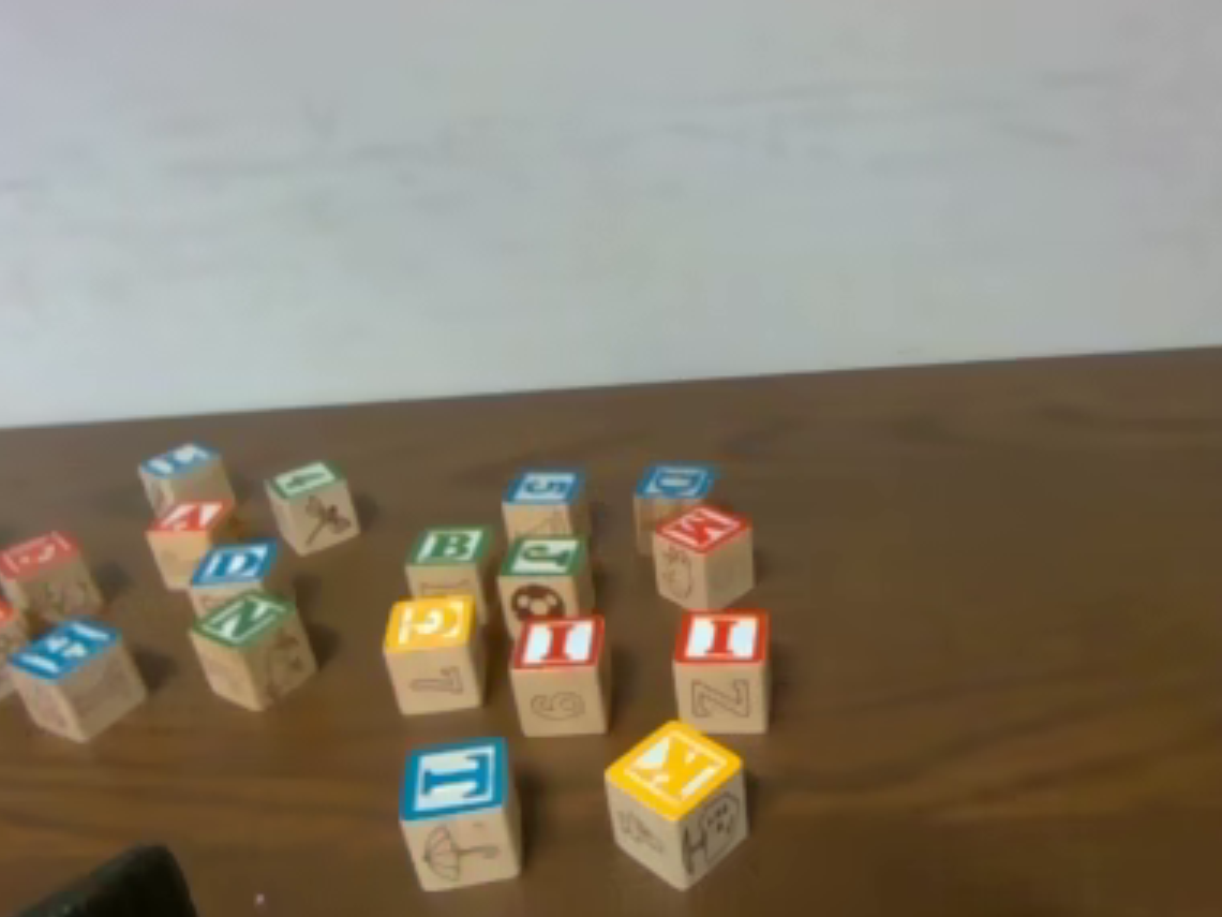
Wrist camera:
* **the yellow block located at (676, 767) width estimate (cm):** 2.8
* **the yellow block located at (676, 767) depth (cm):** 30.5
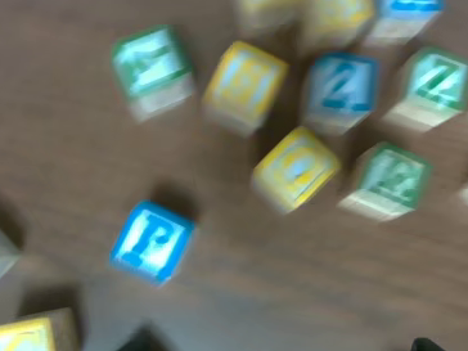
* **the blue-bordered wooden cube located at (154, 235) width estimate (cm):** 3.1
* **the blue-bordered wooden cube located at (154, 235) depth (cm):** 20.3
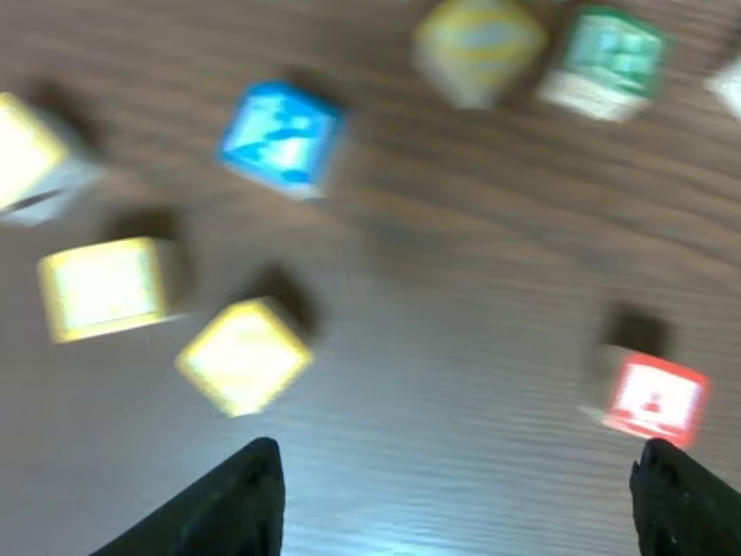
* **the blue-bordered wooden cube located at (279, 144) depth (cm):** 20.1
